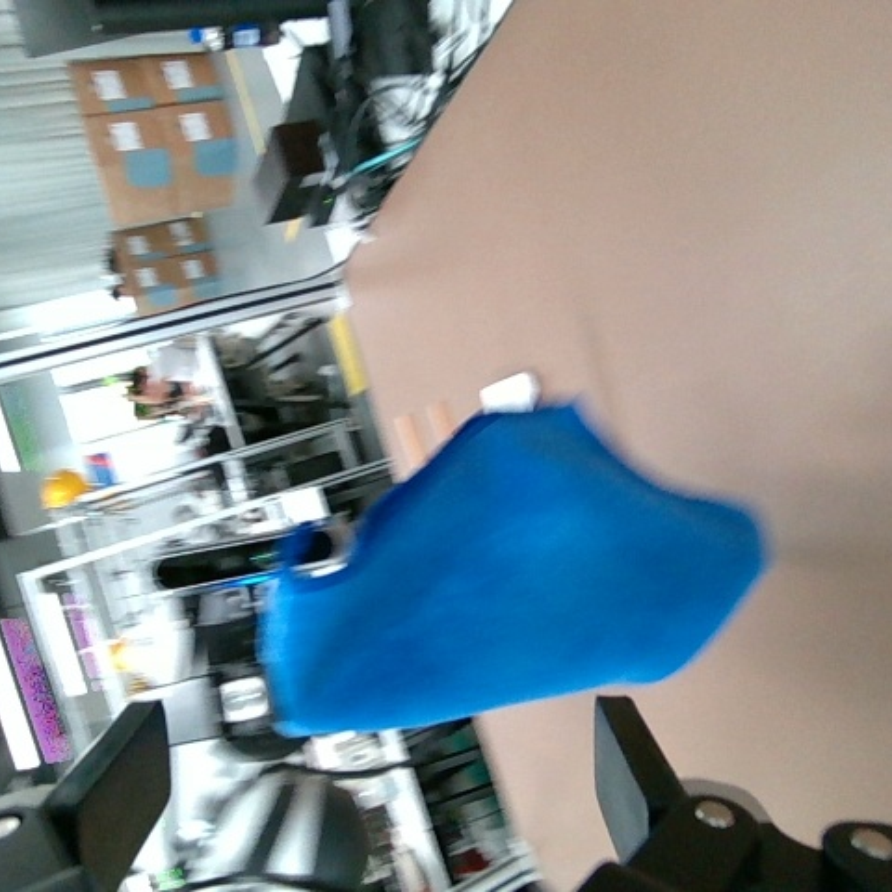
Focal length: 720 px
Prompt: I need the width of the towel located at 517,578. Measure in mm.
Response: Approximately 100 mm.

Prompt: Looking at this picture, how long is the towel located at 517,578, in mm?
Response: close to 186 mm

